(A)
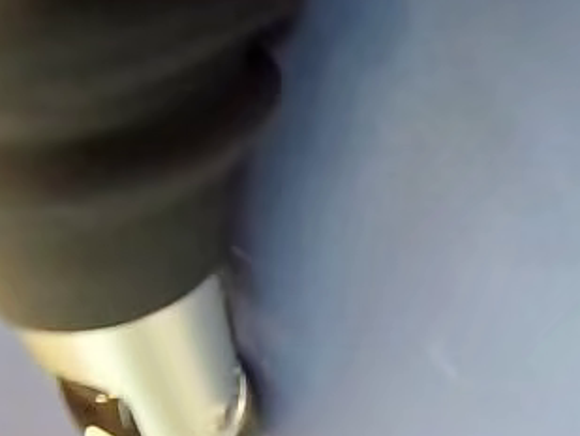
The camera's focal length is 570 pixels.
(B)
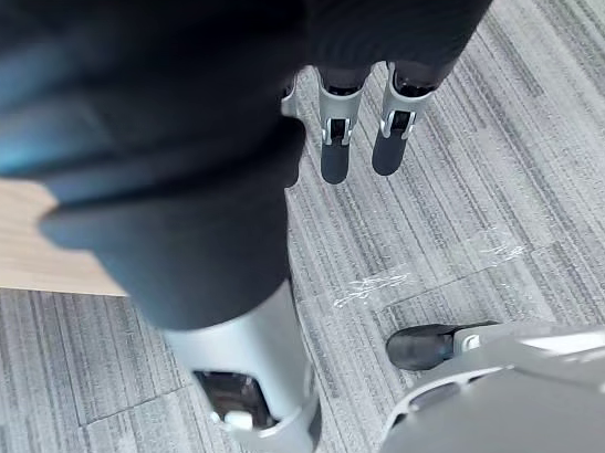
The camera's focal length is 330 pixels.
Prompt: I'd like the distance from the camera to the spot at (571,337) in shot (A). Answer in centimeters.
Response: 6 cm

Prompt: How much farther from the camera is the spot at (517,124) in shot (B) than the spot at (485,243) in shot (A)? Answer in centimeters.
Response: 53 cm

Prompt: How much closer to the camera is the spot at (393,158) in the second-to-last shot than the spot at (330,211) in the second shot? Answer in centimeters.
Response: 56 cm

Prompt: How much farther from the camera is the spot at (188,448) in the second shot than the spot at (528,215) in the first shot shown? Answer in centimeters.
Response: 54 cm

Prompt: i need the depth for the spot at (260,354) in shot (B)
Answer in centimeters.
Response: 8 cm

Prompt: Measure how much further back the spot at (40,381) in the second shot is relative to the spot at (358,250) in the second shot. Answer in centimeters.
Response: 12 cm

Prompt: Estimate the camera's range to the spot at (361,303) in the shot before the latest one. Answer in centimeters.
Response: 8 cm

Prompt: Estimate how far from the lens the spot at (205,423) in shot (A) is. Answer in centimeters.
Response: 9 cm

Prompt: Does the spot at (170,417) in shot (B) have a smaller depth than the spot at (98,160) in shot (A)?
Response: No

